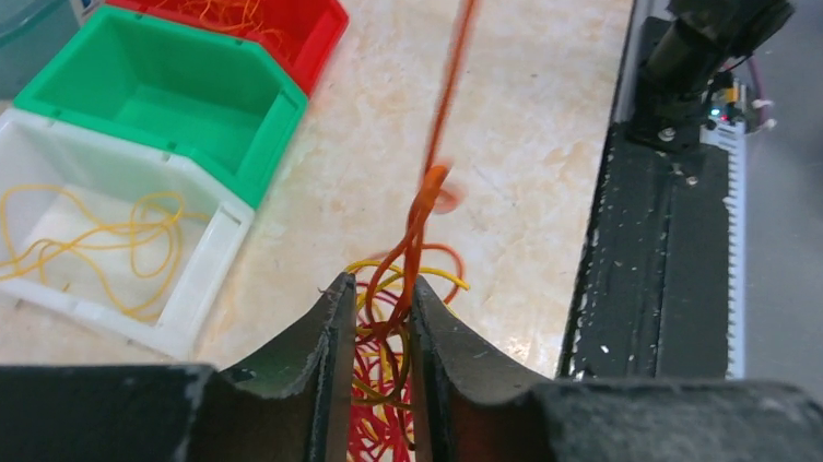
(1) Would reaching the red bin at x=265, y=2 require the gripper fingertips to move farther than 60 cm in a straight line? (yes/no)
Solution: No
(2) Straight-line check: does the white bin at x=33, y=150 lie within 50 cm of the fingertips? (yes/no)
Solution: Yes
